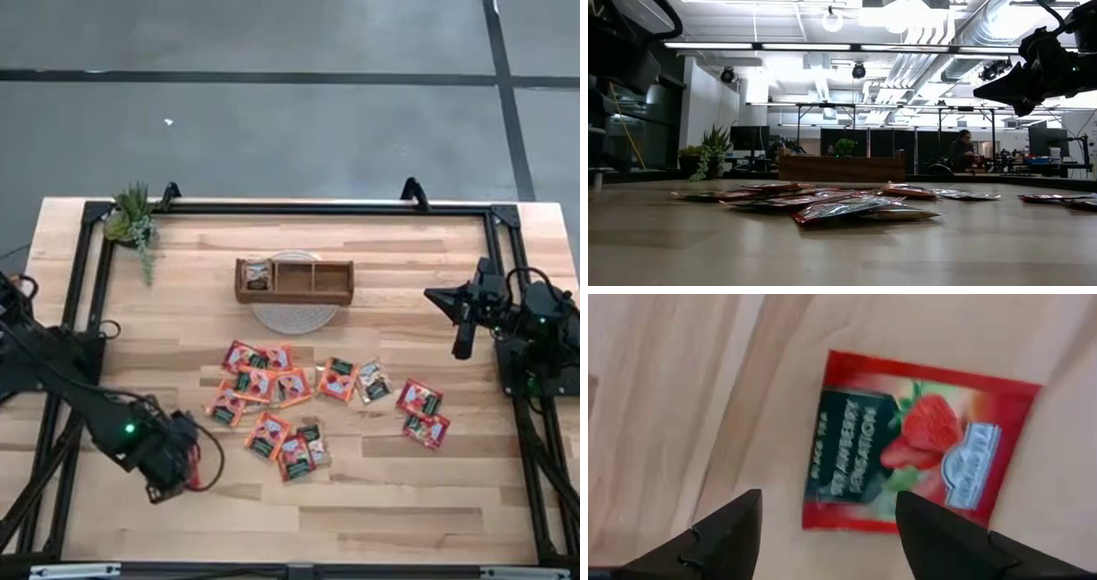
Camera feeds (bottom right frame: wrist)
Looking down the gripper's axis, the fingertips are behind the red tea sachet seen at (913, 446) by 10 mm.
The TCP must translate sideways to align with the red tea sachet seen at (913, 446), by 29 mm to the right.
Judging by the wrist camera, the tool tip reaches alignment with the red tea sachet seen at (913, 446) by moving up.
